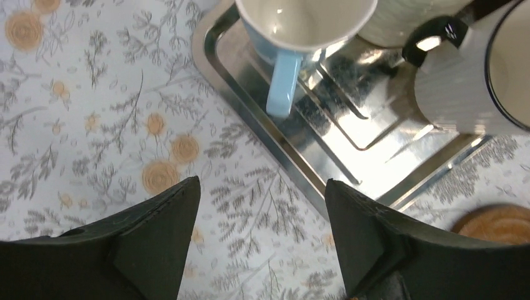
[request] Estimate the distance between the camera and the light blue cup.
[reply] 10 inches.
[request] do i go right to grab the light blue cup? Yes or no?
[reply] Yes.
